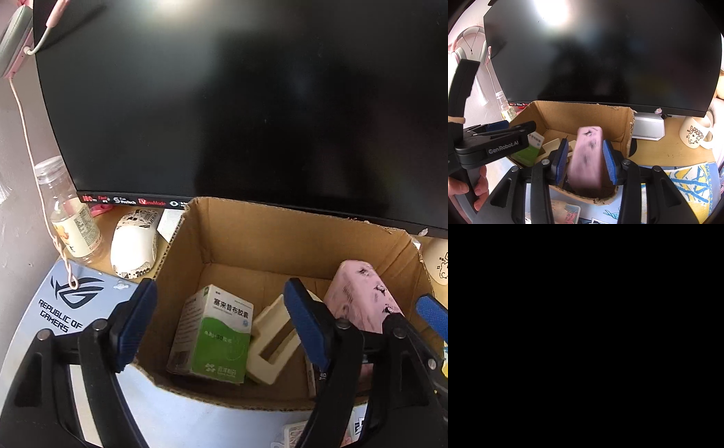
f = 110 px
please estimate depth for the green-and-white medicine box at (529, 152)
Tell me briefly. -> 17.9 cm, roughly.
between the white stand at (648, 129) and the pink tissue pack at (587, 155) which is further from camera
Answer in a sentence. -> It would be the white stand.
From the viewpoint of this shot, is point (617, 172) under 10 cm away? Reply YES or NO. -> YES.
Let me know the depth of the brown cardboard box at (586, 112). Answer in a sentence. -> It's 21.8 cm away.
